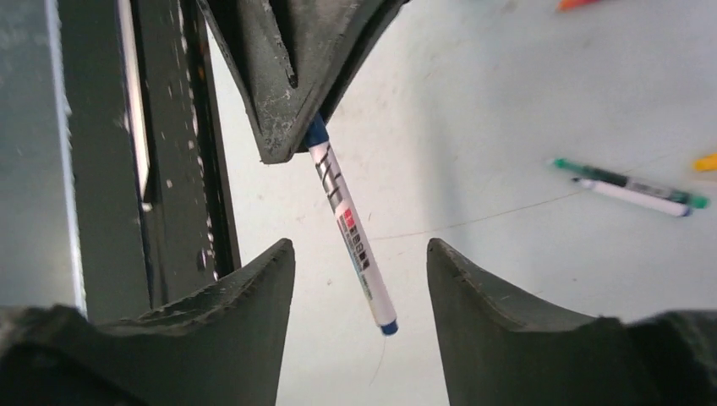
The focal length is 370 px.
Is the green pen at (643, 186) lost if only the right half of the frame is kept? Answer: no
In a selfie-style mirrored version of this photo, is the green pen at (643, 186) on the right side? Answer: no
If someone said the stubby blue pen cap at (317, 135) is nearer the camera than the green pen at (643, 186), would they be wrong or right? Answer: right
